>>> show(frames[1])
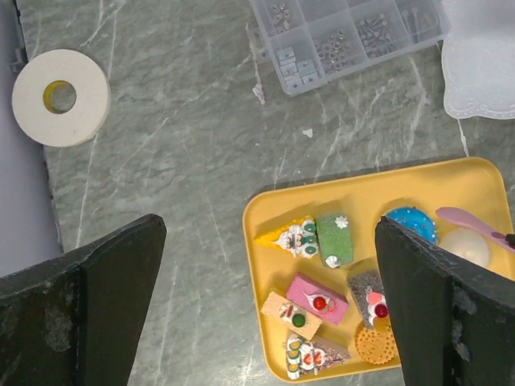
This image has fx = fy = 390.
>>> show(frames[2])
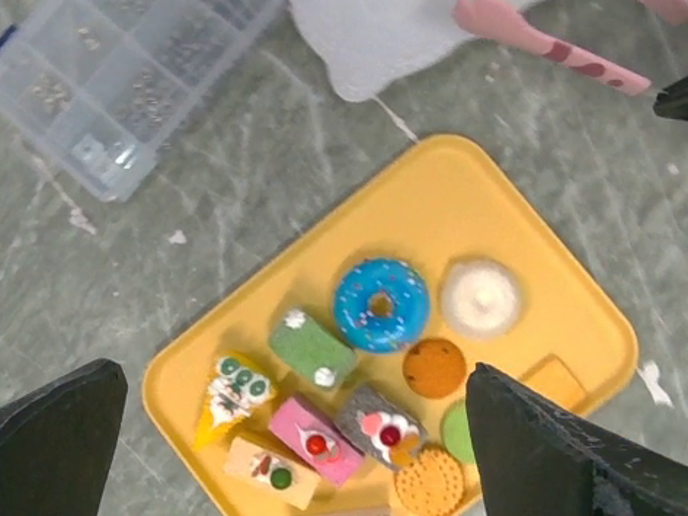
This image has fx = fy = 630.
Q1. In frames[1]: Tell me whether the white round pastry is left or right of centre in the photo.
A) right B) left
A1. A

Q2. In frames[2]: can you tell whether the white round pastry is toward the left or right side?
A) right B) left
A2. A

